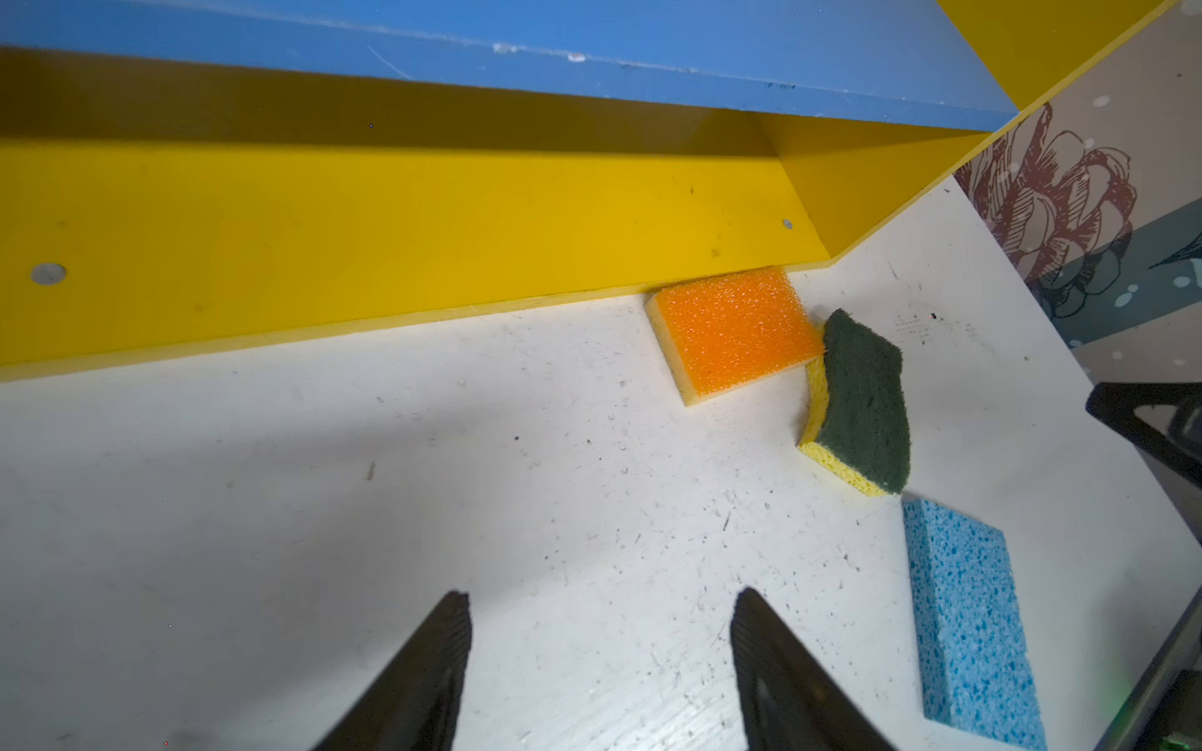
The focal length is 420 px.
Judging from the image, the loose wavy sponge located at <863, 403> is about 11.4cm long.
The orange sponge located at <736, 330> is roughly 7.1cm across.
The span of the loose wavy sponge located at <863, 403> from edge to edge is 6.9cm.
The range from the camera to the loose wavy sponge located at <863, 403> is 28.5cm.
By my estimate, the orange sponge located at <736, 330> is 27.5cm from the camera.
